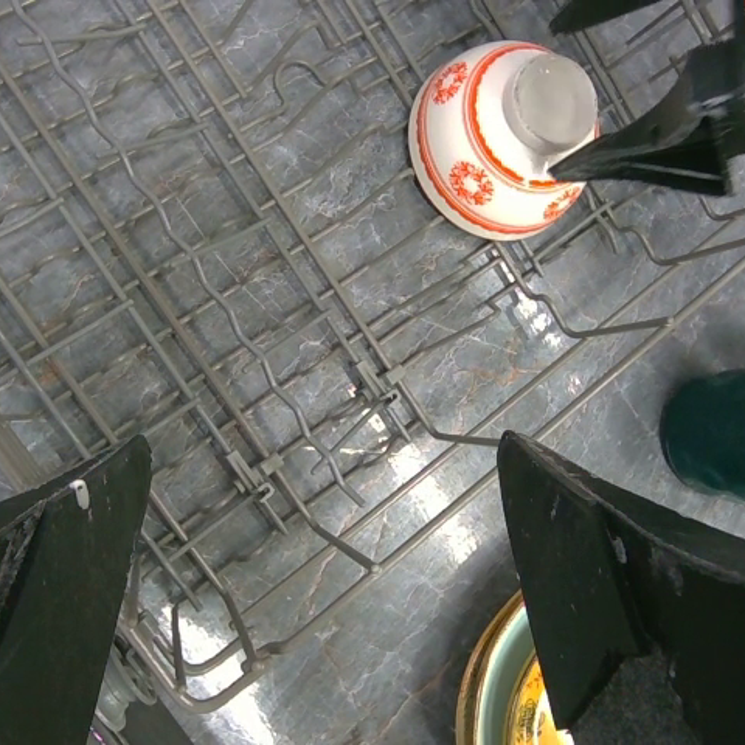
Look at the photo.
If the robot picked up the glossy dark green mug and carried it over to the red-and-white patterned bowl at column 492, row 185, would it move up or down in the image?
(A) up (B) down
A
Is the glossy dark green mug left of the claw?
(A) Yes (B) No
B
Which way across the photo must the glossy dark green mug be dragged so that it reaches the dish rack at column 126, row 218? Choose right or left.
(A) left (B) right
A
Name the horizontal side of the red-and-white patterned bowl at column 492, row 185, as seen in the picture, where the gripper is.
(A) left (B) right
A
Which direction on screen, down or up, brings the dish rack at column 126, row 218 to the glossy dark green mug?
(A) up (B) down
B
